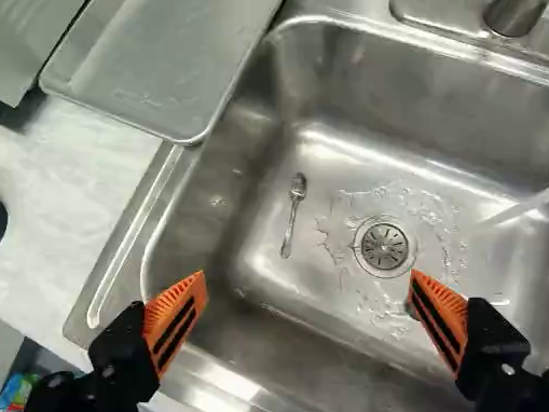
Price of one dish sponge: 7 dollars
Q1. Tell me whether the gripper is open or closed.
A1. It is open.

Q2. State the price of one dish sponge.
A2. One dish sponge costs 7 dollars.

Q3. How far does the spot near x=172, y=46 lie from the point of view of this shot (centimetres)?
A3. roughly 34 centimeters

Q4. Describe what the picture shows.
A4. A gripper with two orange-tipped fingers is held over a wet stainless steel sink with a small spoon lying near the drain, and a metal tray rests at the sink's edge beside a light countertop.

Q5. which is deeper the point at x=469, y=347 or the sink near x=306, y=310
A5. the sink near x=306, y=310

